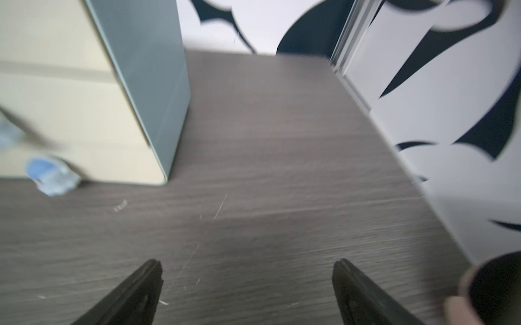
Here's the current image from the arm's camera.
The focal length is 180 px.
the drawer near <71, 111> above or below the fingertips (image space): above
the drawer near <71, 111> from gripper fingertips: 146 millimeters
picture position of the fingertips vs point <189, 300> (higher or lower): higher
